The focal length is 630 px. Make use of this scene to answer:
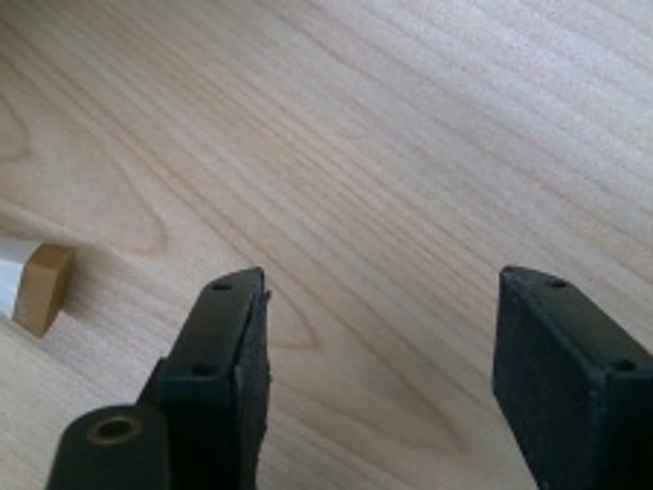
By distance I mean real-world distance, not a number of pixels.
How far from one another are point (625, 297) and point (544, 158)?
0.04 meters

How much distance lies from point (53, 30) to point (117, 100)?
0.02 meters

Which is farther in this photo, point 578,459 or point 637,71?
point 637,71

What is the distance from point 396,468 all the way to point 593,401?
0.258ft

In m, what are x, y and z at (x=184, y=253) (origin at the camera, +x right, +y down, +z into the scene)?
(-0.031, 0.002, 0.139)

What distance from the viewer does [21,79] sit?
0.14 meters

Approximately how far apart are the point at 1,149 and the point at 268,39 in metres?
0.06

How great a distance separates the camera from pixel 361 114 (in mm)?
139

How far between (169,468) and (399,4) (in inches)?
4.41

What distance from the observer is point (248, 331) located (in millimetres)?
84

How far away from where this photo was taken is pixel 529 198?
0.14 m

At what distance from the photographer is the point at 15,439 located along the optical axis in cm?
13.9

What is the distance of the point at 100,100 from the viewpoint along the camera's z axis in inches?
5.49

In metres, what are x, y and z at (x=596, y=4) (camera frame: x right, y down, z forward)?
(0.059, -0.053, 0.139)

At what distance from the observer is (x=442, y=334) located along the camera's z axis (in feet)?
0.46

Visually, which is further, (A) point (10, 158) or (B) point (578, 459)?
(A) point (10, 158)

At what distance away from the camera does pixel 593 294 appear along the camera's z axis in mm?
140

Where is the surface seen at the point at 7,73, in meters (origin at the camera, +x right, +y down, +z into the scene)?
(-0.070, -0.037, 0.139)

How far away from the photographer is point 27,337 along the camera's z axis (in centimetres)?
13.9
